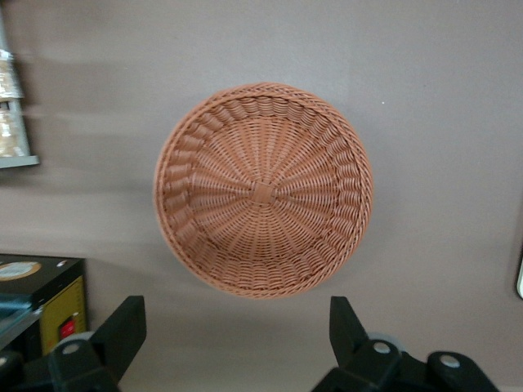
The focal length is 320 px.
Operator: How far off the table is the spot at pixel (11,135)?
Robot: 44 millimetres
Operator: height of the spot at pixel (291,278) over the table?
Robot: 44 millimetres
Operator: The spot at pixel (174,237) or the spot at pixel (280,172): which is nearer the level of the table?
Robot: the spot at pixel (280,172)
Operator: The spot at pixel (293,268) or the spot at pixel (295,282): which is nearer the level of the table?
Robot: the spot at pixel (293,268)
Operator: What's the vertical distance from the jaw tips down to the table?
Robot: 321 millimetres
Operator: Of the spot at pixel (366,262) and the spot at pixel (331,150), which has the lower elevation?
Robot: the spot at pixel (366,262)
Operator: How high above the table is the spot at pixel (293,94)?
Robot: 56 millimetres
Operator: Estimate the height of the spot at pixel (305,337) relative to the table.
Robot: 0 millimetres
